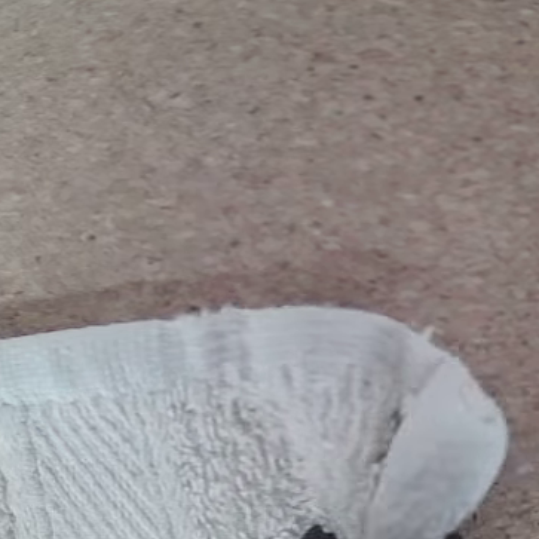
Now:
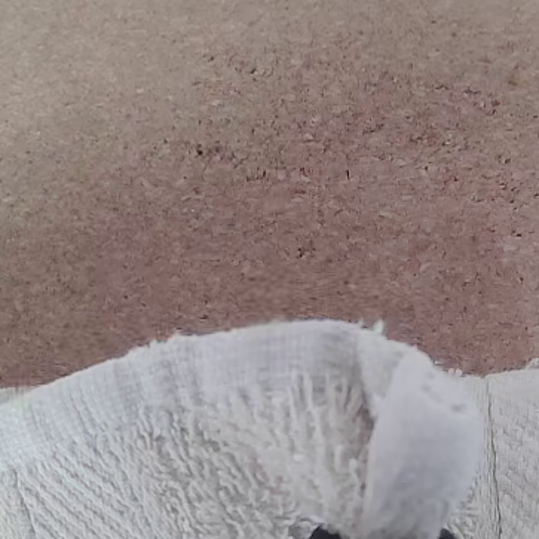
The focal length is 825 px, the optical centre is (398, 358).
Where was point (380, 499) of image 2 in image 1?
moved
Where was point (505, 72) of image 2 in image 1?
out of view
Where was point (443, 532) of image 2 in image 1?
on the gripper
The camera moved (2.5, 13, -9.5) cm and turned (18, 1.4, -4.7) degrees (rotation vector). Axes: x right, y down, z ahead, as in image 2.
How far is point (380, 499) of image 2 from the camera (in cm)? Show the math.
Same point in image 1: it moved, so can't triangulate
Depth by eye ~ 9.7 cm
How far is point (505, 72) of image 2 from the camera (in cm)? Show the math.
Same point in image 1: out of view, so can't triangulate
Depth by eye ~ 18.7 cm
